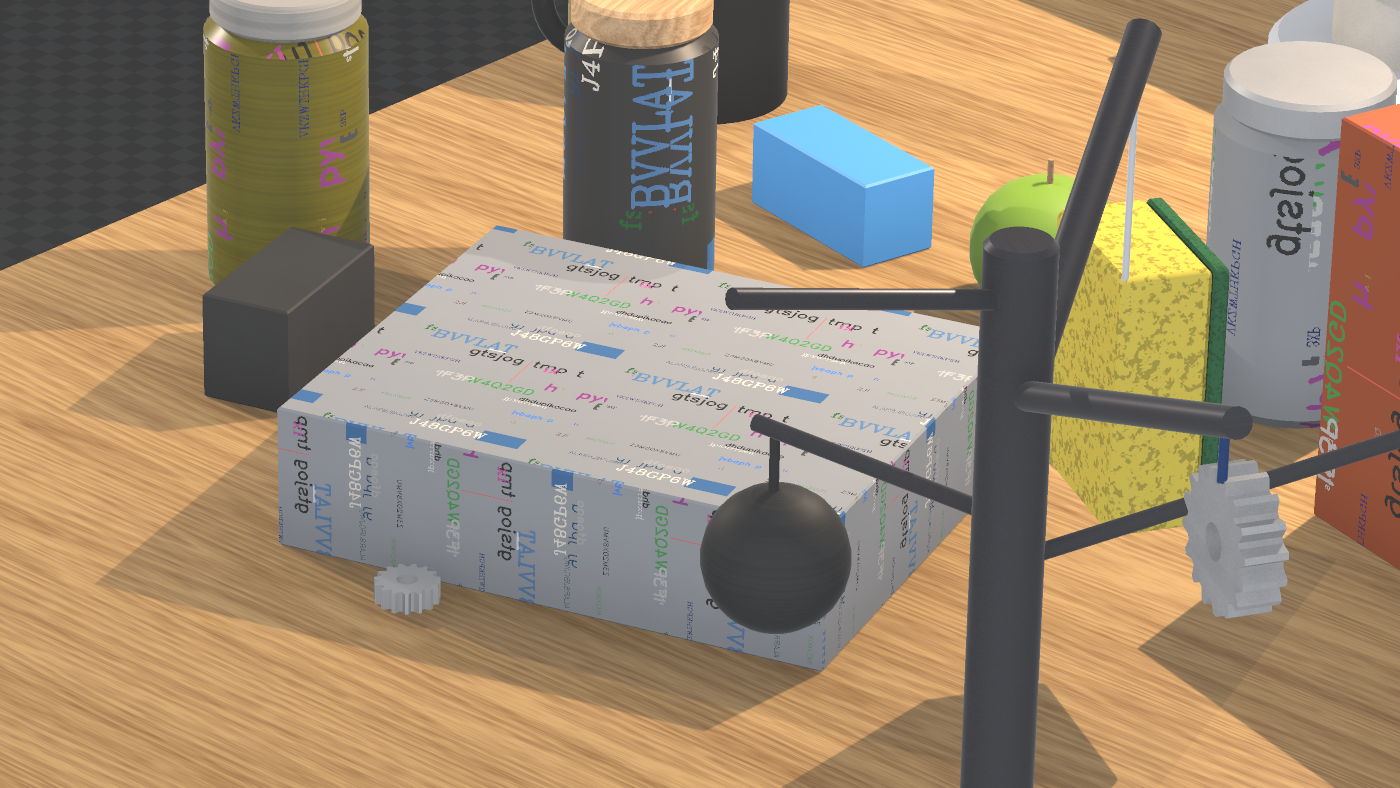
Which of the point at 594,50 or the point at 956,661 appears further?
the point at 594,50

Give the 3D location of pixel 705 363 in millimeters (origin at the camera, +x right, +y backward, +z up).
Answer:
(2, -2215, 11)

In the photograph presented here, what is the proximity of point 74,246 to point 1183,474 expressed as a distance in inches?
22.24

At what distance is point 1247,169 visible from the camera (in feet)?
7.409

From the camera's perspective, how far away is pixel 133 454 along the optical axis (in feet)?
7.432

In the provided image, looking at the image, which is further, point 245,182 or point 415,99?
point 415,99

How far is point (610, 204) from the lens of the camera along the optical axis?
7.763ft

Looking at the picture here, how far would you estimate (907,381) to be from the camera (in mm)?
2205

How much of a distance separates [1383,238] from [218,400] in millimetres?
460

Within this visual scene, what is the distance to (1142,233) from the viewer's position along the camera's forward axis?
6.757 ft

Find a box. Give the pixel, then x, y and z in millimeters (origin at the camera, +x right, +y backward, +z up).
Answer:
(286, 317), at (-157, -2278, 29)

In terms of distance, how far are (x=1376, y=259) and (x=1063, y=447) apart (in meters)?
0.151

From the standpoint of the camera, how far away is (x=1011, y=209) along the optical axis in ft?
7.733

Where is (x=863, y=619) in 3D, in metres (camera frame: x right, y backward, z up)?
(0.059, -2.151, -0.081)

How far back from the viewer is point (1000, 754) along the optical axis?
1.934 meters

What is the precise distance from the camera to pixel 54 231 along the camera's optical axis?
4.112m

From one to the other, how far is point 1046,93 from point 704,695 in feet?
1.833
